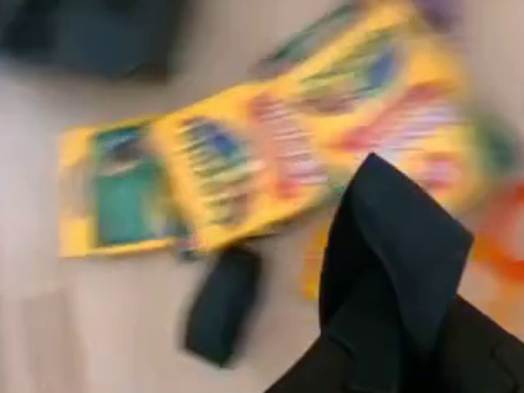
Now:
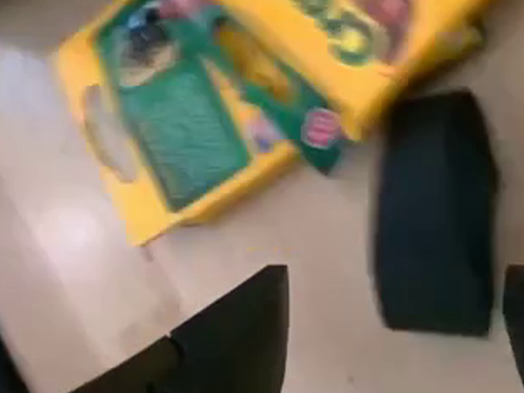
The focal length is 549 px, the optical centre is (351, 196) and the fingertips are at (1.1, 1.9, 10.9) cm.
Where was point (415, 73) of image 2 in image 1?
[240, 238]
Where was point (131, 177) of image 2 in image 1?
[80, 216]
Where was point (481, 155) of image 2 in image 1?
[253, 285]
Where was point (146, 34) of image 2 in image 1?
[123, 151]
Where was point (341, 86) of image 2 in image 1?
[203, 231]
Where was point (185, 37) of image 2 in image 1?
[143, 163]
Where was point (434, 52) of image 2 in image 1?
[252, 233]
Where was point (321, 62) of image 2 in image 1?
[199, 217]
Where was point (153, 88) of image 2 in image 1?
[113, 180]
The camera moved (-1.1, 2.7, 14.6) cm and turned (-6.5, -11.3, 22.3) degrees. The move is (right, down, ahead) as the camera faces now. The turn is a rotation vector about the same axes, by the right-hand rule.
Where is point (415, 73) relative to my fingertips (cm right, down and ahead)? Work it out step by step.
In image 1: (240, 238)
Lens distortion: small
Corrected for the turn = (240, 238) rotated by (6.5, 11.3, -22.3) degrees = (359, 194)
Shift in y = 194 - 73 = 121 px
Pixels from centre = 194 - 196 = -2 px
Depth = (focal length * move down - pixels from centre * move ahead) / shift = (549 * 2.7 - (-2) * 14.6) / 121 = (1482.3 - (-29.2)) / 121 = 1511.5 / 121 = 12.5 cm
Right of the camera = (x - centre x) * depth / focal length = (415 - 351) * 12.5 / 549 = 1.5 cm
Down from the camera = (y - centre y) * depth / focal length = (73 - 196) * 12.5 / 549 = -2.8 cm
From the fingertips = (right, down, depth) - fingertips = (1.5, -2.8, 12.5) - (1.1, 1.9, 10.9) = (0.4, -4.7, 1.6) cm
Would the fingertips close on that exact spot? no
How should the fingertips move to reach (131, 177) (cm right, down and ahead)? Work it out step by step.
In image 1: (80, 216)
Lens distortion: small
Corrected for the turn = (80, 216) rotated by (6.5, 11.3, -22.3) degrees = (217, 230)
Shift in x = 217 - 131 = 86 px
Pixels from centre = 217 - 351 = -134 px
Depth = (focal length * move right - pixels from centre * move ahead) / shift = (549 * (-1.1) - (-134) * 14.6) / 86 = (-603.9 - (-1956.4)) / 86 = 1352.5 / 86 = 15.7 cm
Right of the camera = (x - centre x) * depth / focal length = (131 - 351) * 15.7 / 549 = -6.3 cm
Down from the camera = (y - centre y) * depth / focal length = (177 - 196) * 15.7 / 549 = -0.5 cm
From the fingertips = (right, down, depth) - fingertips = (-6.3, -0.5, 15.7) - (1.1, 1.9, 10.9) = (-7.4, -2.4, 4.8) cm
Would the fingertips close on that exact spot? no
